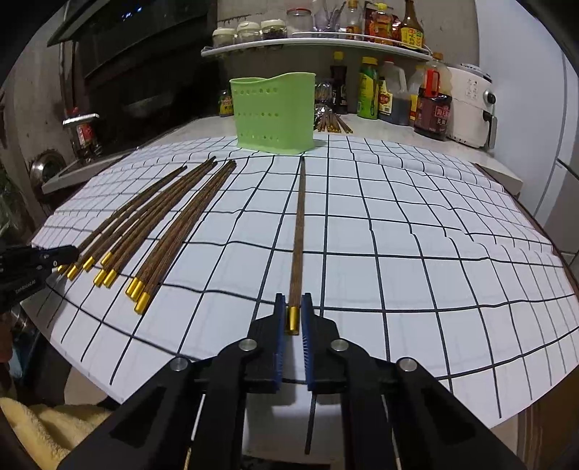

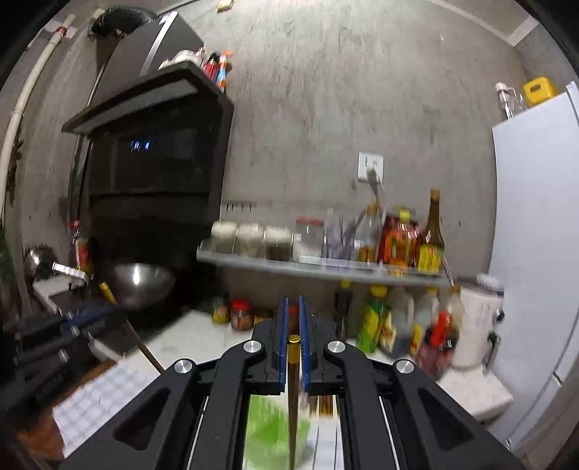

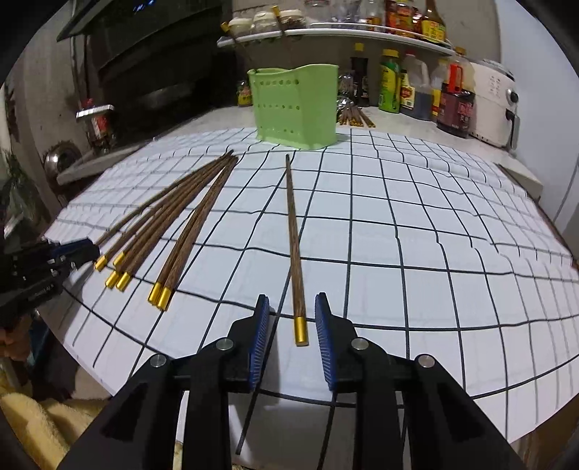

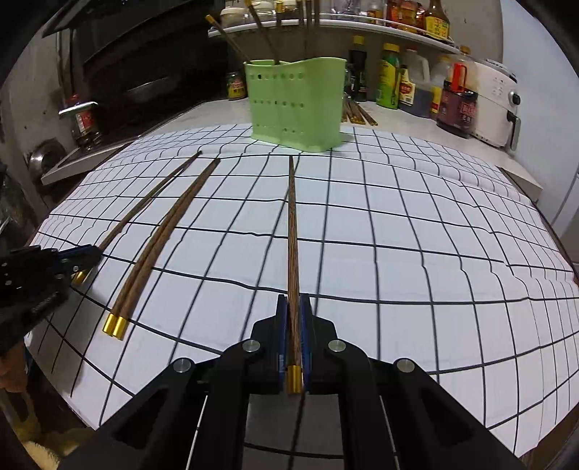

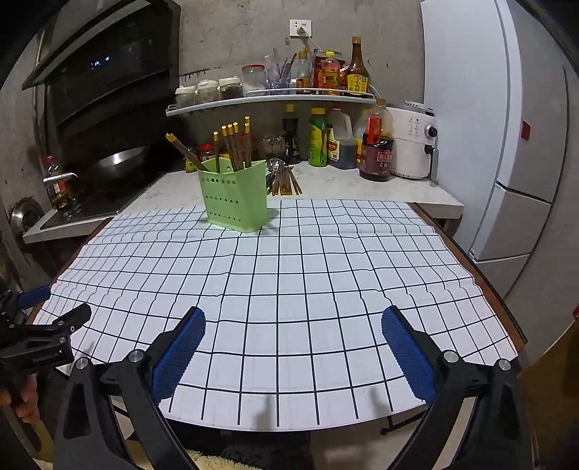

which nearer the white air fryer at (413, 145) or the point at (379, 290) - The point at (379, 290).
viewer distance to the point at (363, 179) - 734 mm.
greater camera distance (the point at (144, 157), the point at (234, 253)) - The point at (144, 157).
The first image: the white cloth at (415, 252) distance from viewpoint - 161 mm.
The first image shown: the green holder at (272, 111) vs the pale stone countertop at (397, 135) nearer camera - The green holder.
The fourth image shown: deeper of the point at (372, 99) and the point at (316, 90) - The point at (372, 99).
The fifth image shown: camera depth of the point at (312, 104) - 750 mm.
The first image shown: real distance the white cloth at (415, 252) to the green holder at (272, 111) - 283 mm.
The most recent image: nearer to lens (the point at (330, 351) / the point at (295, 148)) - The point at (330, 351).
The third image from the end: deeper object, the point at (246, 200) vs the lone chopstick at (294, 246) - The point at (246, 200).
